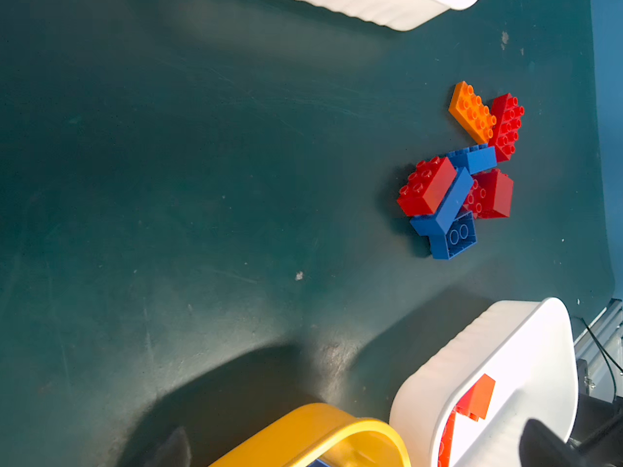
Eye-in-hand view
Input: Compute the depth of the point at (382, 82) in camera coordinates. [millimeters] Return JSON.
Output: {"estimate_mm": 278}
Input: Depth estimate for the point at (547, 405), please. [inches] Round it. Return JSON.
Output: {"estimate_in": 14}
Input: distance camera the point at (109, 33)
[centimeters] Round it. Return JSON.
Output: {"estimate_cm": 19}
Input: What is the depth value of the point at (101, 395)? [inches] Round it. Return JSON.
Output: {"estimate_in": 7}
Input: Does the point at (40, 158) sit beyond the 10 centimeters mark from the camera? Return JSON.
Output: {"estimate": true}
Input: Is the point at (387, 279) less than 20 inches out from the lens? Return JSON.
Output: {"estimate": true}
